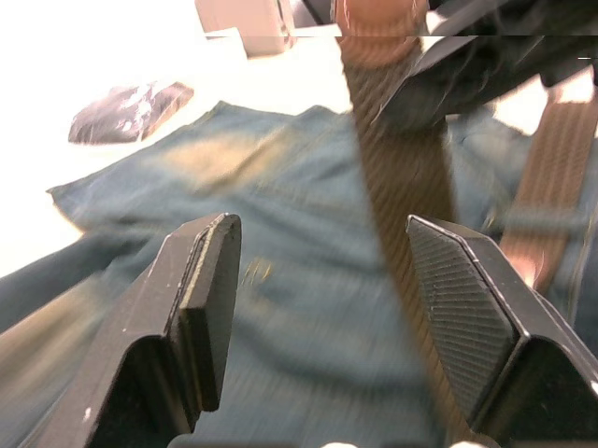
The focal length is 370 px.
[request] is the camera less than 300 mm away from point (591, 218)
Yes or no?
[reply] yes
[request] i need the depth for point (349, 27)
Report lengths in mm. Digits only.
[reply] 140
[request] Which has the larger distance to the camera, point (203, 259) or point (46, 355)?
[reply] point (46, 355)
